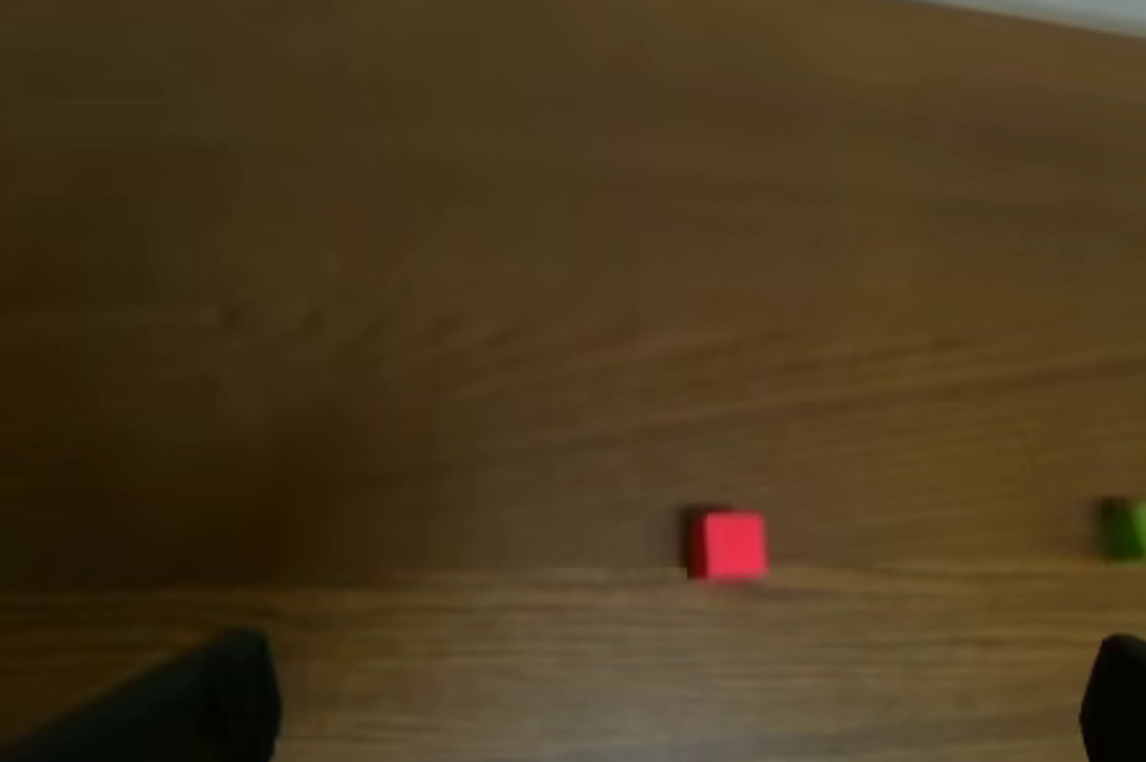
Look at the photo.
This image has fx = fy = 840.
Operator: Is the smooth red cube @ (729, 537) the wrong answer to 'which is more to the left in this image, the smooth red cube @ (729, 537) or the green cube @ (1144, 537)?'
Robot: no
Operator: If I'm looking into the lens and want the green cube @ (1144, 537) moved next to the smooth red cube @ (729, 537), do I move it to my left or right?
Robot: right
